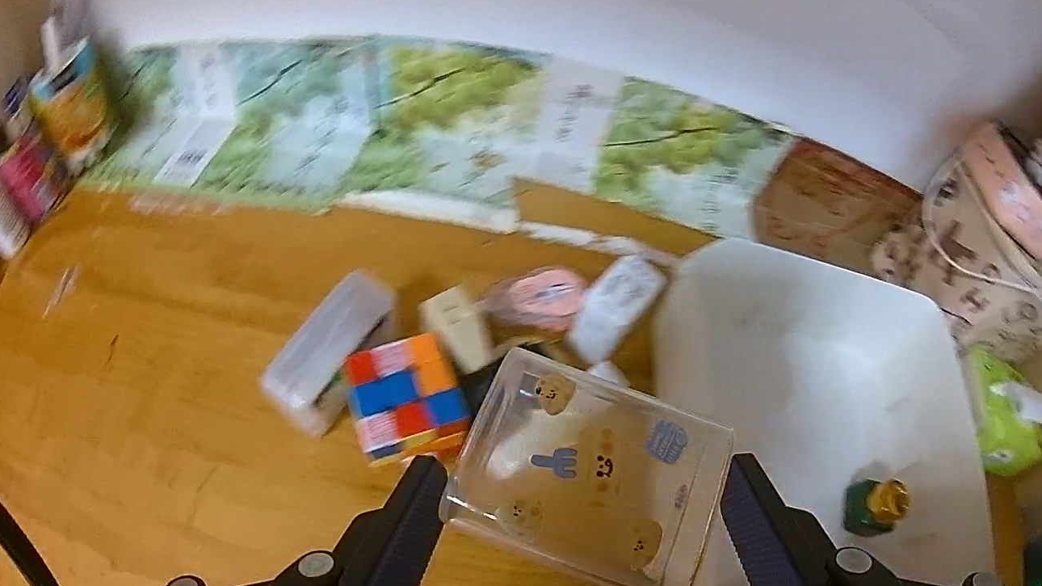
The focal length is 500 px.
Along the image's vertical axis, the white packet is displaced from the bottle in this direction: up.
Left/right direction to push the bottle to the colourful puzzle cube @ (x=405, y=398): left.
If the robot picked up the white packet, it would carry it to the white bin @ (x=805, y=313) by moving it to the right in the frame.
the depth move for the colourful puzzle cube @ (x=405, y=398) to reach the white bin @ (x=805, y=313), relative to the camera, is farther
Sliding the white packet over to the colourful puzzle cube @ (x=405, y=398) would move it in the image in this vertical direction: down.
